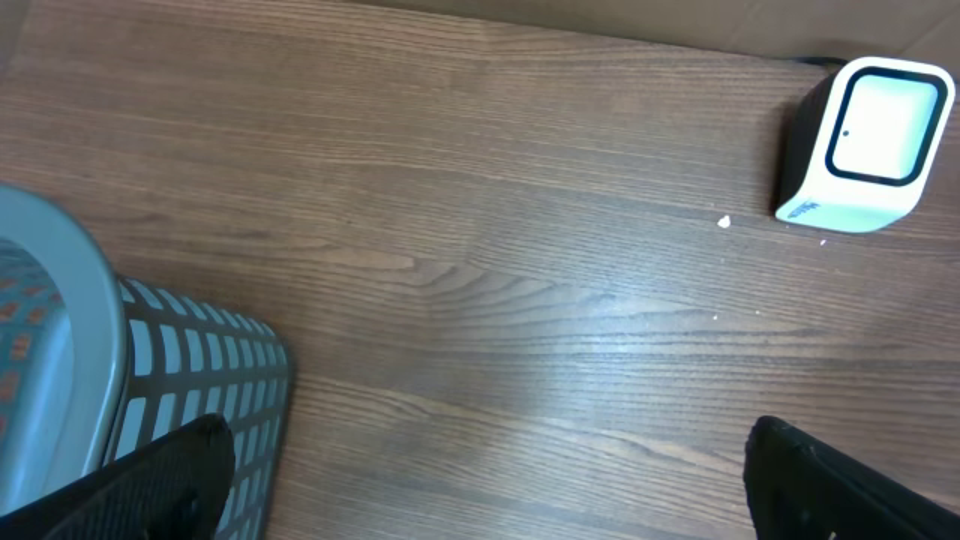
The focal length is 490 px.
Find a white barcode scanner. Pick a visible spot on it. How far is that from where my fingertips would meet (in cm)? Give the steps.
Where the fingertips would meet: pixel (477, 443), depth ≈ 9.5 cm
White barcode scanner: pixel (872, 114), depth ≈ 37.6 cm
Forward = object depth − fingertip depth = 37.6 − 9.5 = 28.1 cm
Right of the fingertips ≈ 30.5 cm
Down from the fingertips ≈ -15.6 cm
Distance = √(forward² + right² + down²) = √(28.1² + 30.5² + (-15.6)²) = 44.3 cm
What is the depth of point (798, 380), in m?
0.427
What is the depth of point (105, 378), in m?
0.176
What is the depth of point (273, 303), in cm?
46.1
